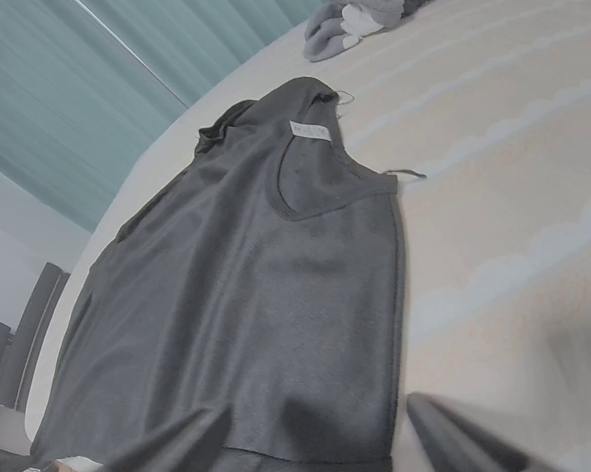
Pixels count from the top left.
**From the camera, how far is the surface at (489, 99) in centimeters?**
14.2 cm

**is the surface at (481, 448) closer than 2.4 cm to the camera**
No

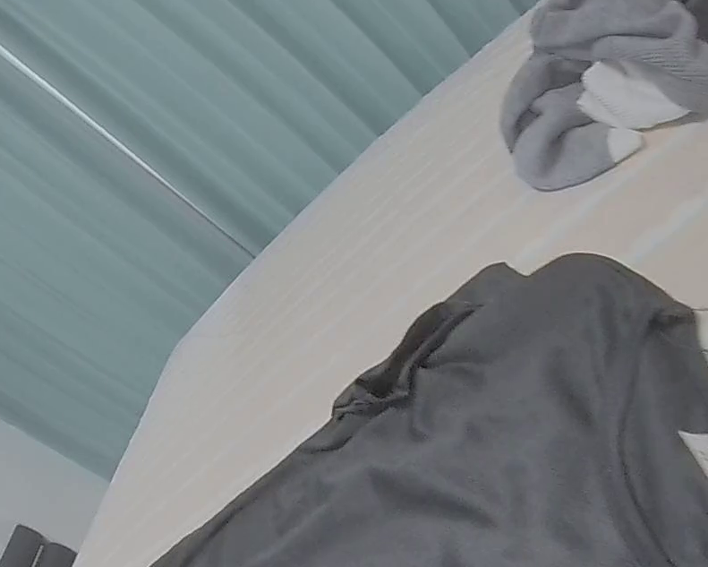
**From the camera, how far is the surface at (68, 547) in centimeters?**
187.8 cm

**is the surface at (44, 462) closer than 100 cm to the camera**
No

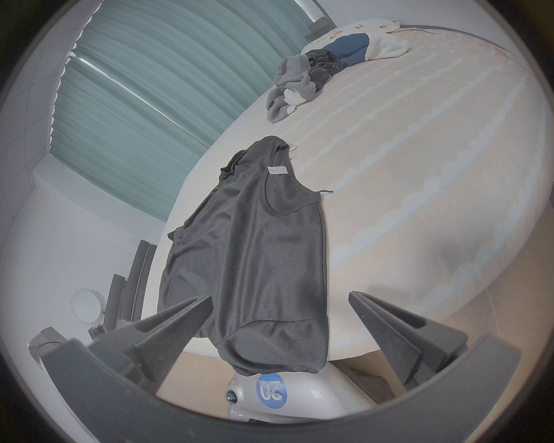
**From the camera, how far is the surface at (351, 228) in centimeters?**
14.1 cm

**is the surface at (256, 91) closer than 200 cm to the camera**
Yes

